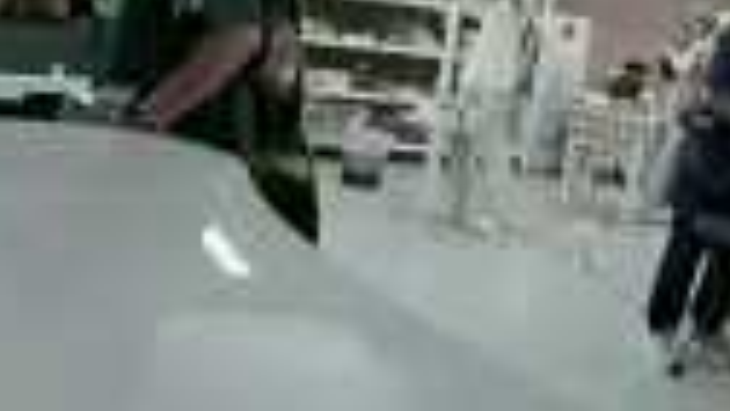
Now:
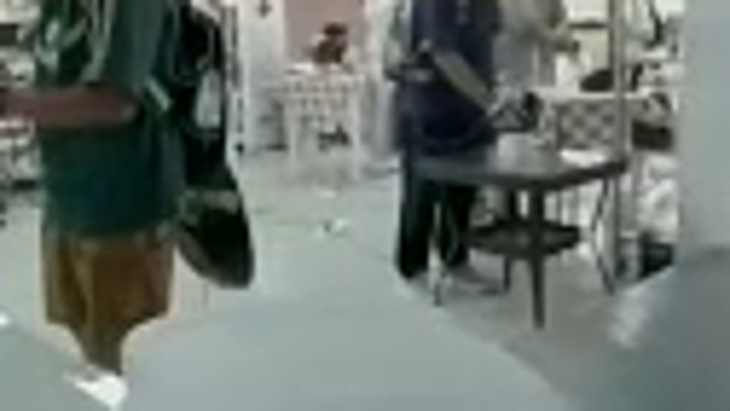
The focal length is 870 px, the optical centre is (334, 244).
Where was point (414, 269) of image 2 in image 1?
[663, 324]
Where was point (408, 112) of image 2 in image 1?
[689, 161]
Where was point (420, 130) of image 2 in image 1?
[697, 181]
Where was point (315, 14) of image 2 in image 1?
[619, 48]
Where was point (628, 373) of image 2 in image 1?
out of view
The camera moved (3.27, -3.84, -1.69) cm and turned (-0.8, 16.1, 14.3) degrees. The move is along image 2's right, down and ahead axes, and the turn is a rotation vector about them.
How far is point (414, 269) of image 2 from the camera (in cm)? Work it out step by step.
Match in image 1: (663, 324)
Lens distortion: too large to triangulate
Estimated depth ≈ 348.4 cm
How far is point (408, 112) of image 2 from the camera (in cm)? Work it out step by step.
Match in image 1: (689, 161)
Lens distortion: too large to triangulate
Estimated depth ≈ 311.0 cm
